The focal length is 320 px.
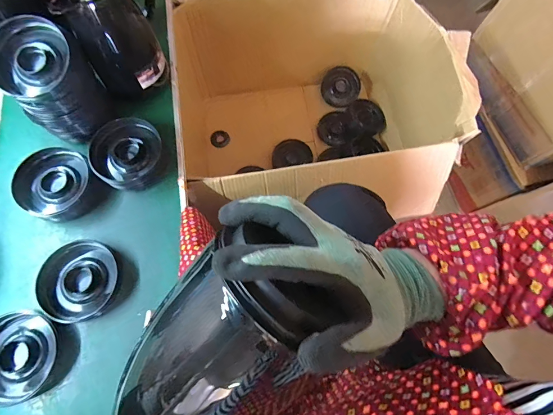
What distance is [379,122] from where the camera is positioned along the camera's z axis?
1.038 meters

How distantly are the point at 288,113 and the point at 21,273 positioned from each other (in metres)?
0.844

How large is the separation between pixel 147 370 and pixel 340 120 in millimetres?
913

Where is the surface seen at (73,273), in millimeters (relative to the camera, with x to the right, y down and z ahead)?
(-321, 103, 517)

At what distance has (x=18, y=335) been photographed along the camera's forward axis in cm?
49.7

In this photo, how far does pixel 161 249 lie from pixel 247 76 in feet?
2.330

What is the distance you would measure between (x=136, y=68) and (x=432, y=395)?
632 mm

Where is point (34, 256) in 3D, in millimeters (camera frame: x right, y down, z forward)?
(-403, 81, 541)

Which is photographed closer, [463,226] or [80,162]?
[463,226]

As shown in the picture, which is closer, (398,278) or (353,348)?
(353,348)

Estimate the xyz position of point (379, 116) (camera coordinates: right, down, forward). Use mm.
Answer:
(342, -306, 1053)

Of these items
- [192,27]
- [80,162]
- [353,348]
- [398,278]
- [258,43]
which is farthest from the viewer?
[258,43]

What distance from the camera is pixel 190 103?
0.993 m

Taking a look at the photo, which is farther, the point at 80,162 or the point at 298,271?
the point at 80,162

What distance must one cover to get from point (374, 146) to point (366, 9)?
38.4cm

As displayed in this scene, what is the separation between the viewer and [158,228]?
57.5 cm

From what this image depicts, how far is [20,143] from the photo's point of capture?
0.601 meters

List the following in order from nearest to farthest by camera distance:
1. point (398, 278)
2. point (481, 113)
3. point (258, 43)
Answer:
point (398, 278)
point (258, 43)
point (481, 113)

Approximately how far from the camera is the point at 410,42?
2.826 feet

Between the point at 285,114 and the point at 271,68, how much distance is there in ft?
0.510

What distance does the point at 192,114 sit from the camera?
100.7 centimetres

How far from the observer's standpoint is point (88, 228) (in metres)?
0.570

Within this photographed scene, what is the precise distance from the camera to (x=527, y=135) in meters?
0.985
